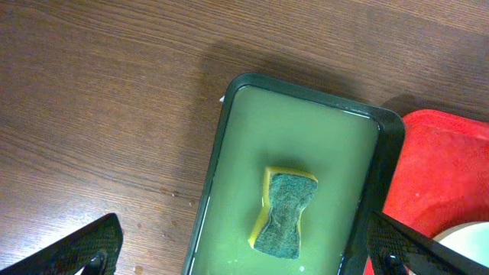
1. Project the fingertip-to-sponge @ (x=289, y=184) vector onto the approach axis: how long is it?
0.145 meters
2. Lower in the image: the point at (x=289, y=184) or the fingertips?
the fingertips
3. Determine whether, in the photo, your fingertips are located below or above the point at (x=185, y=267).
above
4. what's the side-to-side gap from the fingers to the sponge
0.047 meters to the right
